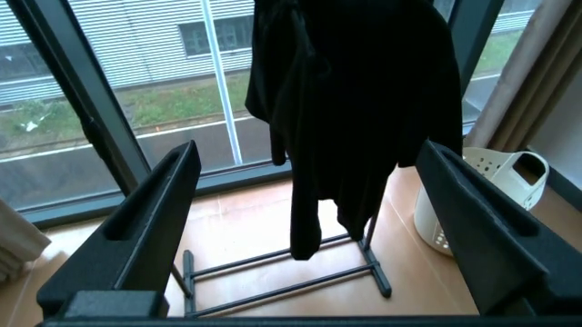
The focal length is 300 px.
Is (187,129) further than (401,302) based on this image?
Yes

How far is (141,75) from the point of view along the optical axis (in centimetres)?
117.6

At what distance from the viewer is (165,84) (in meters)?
1.22

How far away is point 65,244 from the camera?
139.7 centimetres

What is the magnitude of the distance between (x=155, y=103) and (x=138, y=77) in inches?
4.98

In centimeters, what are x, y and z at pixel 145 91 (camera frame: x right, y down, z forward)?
(-59.7, -30.6, 122.2)

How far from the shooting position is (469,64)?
1259mm

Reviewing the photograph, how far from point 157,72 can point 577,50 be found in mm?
1626

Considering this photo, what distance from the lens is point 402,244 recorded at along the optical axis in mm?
1297

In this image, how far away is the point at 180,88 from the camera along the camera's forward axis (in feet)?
4.09

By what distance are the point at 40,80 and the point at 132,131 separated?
367 millimetres

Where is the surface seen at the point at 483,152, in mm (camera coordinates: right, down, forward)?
(821, -52, 1238)

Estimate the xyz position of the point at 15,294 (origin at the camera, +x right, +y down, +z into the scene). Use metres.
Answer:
(-1.177, 0.560, 1.251)

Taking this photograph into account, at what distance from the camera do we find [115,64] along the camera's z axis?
1.13 metres

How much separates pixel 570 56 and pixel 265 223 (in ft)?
4.63

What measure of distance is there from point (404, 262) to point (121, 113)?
4.436ft

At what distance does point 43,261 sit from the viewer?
1355 millimetres

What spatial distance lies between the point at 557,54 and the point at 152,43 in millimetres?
1556

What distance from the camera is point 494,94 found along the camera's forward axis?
1322 mm
